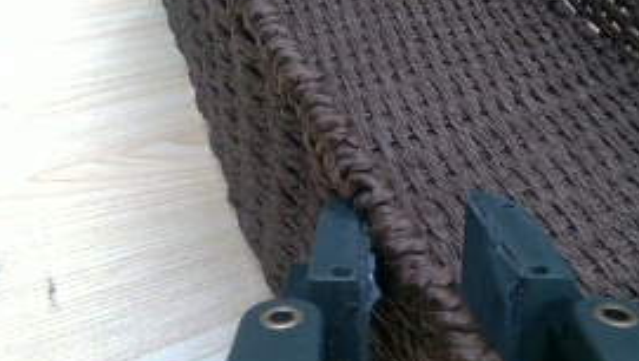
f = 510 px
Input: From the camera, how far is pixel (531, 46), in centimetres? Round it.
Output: Its depth is about 29 centimetres.
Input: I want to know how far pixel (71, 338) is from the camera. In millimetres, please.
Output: The camera is 197 millimetres from pixel (71, 338).
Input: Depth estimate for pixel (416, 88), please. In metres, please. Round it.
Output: Around 0.27 metres.
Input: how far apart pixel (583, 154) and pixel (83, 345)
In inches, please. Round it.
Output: Estimated: 9 inches.
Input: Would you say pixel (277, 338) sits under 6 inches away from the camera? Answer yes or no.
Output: Yes.
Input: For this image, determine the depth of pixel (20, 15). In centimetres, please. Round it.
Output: The camera is 33 centimetres from pixel (20, 15).
